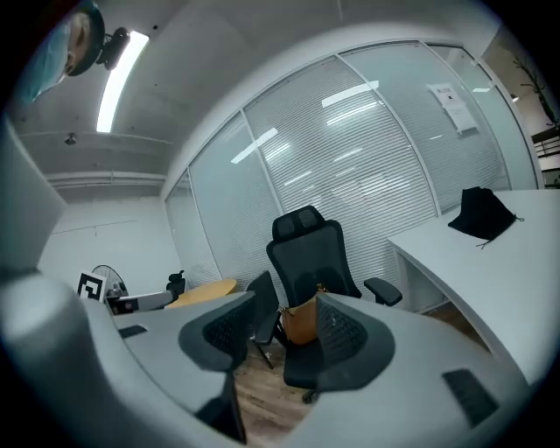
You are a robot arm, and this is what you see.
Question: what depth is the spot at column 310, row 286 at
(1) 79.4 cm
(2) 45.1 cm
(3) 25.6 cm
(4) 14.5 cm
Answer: (1)

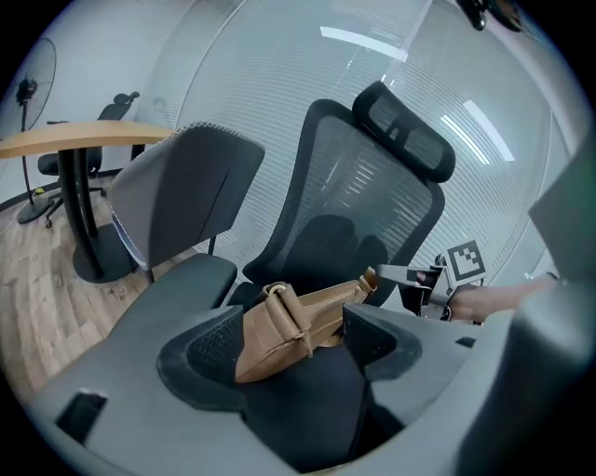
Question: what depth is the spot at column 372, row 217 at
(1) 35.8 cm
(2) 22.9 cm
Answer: (1)

